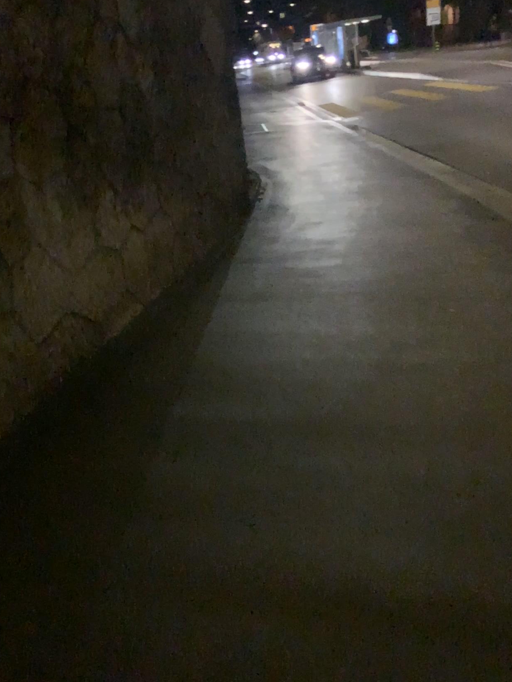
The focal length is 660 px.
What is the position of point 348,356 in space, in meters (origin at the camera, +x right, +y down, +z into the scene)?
(0.47, 0.08, 3.33)

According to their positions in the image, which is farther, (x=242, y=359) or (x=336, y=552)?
(x=242, y=359)

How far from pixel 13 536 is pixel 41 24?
2408 millimetres

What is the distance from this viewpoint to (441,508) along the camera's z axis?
7.24ft

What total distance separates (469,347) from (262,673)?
2114mm

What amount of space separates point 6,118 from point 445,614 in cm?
264

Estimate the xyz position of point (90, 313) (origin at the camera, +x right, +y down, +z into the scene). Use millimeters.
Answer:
(-924, -154, 3651)

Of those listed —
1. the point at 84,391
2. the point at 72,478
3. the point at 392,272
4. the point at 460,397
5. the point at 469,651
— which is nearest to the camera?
the point at 469,651

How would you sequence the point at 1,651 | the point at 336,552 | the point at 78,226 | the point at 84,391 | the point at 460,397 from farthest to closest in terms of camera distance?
1. the point at 78,226
2. the point at 84,391
3. the point at 460,397
4. the point at 336,552
5. the point at 1,651

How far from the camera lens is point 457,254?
4.63 meters

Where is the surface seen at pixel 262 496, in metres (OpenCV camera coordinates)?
(0.02, 0.56, 2.35)

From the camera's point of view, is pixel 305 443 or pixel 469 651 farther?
pixel 305 443

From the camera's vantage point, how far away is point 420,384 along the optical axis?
3011 millimetres

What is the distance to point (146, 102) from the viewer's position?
4.33 meters

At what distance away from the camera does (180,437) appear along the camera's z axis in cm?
277

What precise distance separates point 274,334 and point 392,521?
1.66 m

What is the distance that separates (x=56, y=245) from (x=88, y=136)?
720 mm

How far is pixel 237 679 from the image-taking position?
1677 millimetres

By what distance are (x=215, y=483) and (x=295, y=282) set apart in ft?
7.27

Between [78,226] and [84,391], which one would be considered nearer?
[84,391]

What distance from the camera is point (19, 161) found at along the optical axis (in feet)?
9.84

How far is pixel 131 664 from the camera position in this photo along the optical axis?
1745 millimetres

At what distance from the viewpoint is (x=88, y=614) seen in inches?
75.3
